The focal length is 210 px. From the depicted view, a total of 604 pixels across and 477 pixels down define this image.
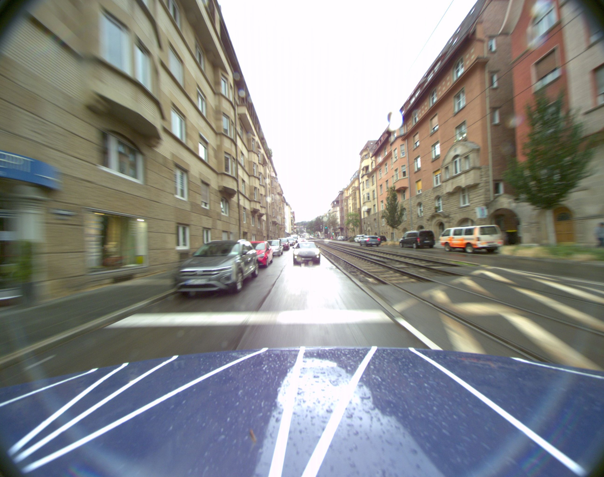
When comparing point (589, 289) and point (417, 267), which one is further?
point (417, 267)

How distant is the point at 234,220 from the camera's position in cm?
2027

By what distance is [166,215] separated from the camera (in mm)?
10272

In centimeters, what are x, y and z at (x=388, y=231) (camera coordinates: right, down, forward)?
(1630, -185, 4036)

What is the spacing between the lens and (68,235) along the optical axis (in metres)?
5.96

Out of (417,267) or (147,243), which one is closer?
(147,243)

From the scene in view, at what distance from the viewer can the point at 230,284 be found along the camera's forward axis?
19.0 feet

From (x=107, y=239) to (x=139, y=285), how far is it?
2048mm

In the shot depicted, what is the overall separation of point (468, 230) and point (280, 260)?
1498 centimetres

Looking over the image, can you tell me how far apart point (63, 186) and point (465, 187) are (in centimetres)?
2858

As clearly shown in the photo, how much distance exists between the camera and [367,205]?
51.0 m

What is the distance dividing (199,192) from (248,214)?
12.0 metres

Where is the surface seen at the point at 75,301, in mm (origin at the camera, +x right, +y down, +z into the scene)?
(-6289, 1660, 5847)

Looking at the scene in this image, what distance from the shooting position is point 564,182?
10.3m

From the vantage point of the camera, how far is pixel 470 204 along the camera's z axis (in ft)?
68.0

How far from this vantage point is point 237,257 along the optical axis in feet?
22.7

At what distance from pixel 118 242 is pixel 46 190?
3230mm

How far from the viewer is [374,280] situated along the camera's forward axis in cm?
796

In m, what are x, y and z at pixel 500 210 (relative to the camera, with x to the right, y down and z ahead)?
(17.61, -2.67, 18.94)

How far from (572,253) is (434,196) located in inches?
715

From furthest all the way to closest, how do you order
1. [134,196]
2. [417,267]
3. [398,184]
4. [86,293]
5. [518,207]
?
[398,184], [518,207], [417,267], [134,196], [86,293]

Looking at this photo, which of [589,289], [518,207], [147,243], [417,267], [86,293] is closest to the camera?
[589,289]

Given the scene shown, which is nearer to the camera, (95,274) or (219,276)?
(219,276)
